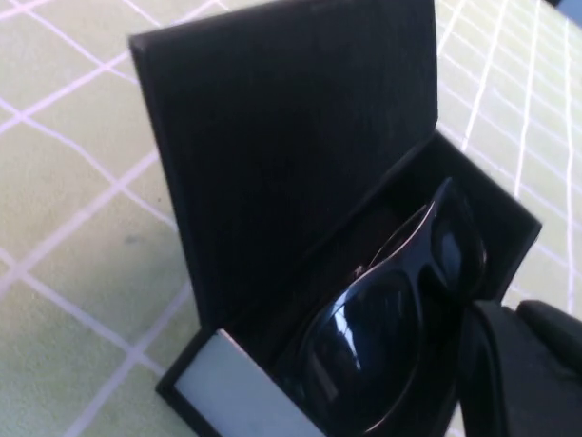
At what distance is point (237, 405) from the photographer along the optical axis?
0.151 metres

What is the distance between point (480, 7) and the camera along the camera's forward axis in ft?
1.730

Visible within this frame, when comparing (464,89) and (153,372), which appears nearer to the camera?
(153,372)

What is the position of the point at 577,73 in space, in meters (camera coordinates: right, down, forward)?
(0.267, -0.135, 0.542)

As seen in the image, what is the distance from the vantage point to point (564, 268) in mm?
313

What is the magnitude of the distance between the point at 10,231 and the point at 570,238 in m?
0.296

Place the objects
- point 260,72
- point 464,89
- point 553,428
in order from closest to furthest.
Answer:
point 553,428 → point 260,72 → point 464,89

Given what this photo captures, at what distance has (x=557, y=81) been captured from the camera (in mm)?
499

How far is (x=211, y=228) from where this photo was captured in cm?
12.3

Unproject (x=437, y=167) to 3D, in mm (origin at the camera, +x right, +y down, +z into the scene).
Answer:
(62, -22, 245)

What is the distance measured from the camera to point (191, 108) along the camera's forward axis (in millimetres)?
106

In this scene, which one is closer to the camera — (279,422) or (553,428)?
(553,428)

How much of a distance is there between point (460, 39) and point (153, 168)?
1.072ft

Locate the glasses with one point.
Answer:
(388,340)

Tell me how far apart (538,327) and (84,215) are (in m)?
0.138

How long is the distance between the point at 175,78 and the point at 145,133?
0.124 metres

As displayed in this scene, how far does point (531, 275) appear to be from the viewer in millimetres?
294

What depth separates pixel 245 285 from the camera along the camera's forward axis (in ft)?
0.479
